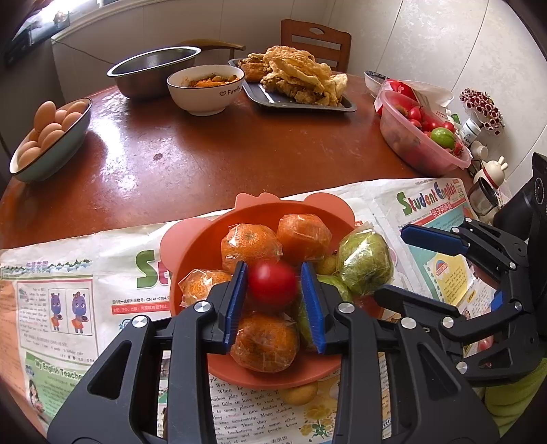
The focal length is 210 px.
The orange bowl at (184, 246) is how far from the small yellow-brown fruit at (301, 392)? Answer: 5.0 inches
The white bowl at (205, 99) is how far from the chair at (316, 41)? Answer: 39.3 inches
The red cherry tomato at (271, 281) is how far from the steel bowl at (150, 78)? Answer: 13.9 inches
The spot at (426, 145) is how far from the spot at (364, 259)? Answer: 9.6 inches
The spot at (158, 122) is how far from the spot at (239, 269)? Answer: 10.8 inches
